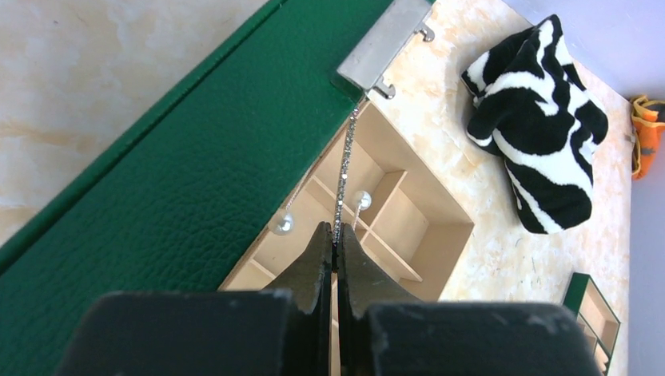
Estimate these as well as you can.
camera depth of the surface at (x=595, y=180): 63.3 cm.
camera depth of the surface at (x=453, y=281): 41.5 cm.
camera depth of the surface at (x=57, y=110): 22.1 cm.
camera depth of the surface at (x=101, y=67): 23.4 cm.
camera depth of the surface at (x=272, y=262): 29.1 cm.
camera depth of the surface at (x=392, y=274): 35.0 cm.
